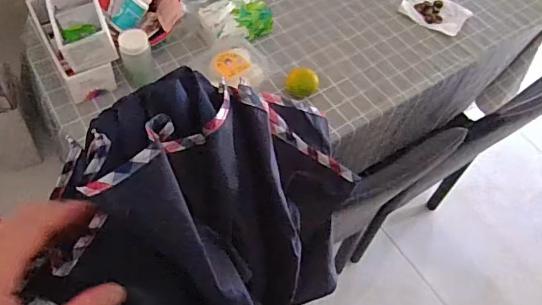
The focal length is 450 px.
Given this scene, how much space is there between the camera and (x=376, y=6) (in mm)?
1191

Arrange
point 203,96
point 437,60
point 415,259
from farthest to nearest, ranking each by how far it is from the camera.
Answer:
point 415,259
point 437,60
point 203,96

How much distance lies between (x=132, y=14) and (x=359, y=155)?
24.04 inches

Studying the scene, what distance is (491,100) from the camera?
1.454 m

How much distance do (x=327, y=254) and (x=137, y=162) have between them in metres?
0.203

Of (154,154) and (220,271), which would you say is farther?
(220,271)

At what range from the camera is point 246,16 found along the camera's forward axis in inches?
39.91

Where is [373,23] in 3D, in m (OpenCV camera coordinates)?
(0.267, -0.336, 1.161)

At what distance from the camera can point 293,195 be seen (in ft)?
1.260

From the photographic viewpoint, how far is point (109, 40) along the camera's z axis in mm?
860

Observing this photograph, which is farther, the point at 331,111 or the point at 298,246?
the point at 331,111

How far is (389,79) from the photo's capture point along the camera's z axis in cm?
104.0

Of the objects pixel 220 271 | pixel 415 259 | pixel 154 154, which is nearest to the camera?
pixel 154 154

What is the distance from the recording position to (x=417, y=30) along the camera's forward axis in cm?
116.6

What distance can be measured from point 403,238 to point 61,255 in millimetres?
1804

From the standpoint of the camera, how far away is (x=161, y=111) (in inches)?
12.82

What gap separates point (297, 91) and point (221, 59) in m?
0.174

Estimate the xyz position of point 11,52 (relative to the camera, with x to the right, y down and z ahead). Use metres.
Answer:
(-0.800, -0.308, 1.334)

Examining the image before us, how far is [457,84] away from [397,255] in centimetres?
84.1

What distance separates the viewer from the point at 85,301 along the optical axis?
293 mm

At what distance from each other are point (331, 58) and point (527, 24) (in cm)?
59.7

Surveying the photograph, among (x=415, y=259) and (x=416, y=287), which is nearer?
(x=416, y=287)

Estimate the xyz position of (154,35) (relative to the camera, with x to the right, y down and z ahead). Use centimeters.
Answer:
(-26.7, -26.8, 100.2)
